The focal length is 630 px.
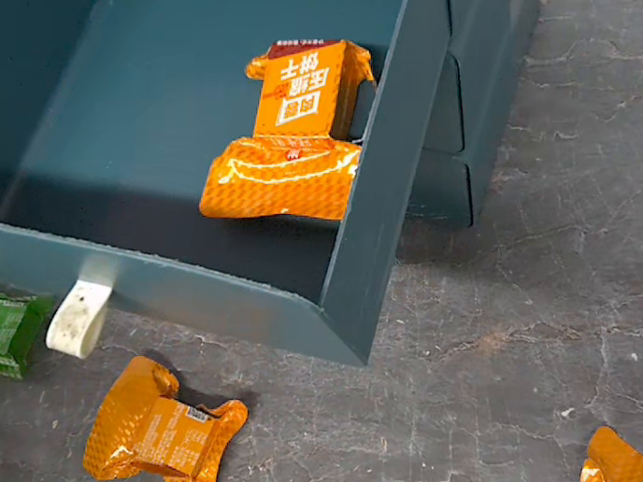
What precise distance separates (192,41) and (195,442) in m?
0.200

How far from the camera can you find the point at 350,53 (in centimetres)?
25.4

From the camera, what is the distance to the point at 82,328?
21.3 cm

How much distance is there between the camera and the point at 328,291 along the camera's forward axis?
16.9 centimetres

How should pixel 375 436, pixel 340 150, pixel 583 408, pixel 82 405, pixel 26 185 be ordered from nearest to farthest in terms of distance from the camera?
pixel 340 150
pixel 26 185
pixel 583 408
pixel 375 436
pixel 82 405

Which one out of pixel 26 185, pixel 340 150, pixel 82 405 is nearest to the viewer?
pixel 340 150

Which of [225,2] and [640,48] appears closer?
[225,2]

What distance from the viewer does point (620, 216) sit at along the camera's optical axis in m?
0.367

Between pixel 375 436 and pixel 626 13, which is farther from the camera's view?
pixel 626 13

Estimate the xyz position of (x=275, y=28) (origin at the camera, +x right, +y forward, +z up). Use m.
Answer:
(-0.019, 0.293, 0.091)

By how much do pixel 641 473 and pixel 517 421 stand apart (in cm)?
6.6

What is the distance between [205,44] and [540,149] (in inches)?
8.85

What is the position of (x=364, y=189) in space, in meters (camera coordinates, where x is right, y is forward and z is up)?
(0.014, 0.189, 0.015)

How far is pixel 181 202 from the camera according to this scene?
272mm

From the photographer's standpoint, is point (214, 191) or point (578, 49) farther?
point (578, 49)

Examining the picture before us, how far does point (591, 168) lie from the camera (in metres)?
0.387

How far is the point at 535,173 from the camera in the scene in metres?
0.397

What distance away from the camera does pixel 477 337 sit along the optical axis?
0.358 m

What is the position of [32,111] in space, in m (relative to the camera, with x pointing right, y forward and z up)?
(-0.131, 0.309, 0.056)

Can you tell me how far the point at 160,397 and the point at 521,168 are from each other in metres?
0.261

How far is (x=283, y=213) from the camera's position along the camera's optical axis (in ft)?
0.826

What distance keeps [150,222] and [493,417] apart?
20.2 cm
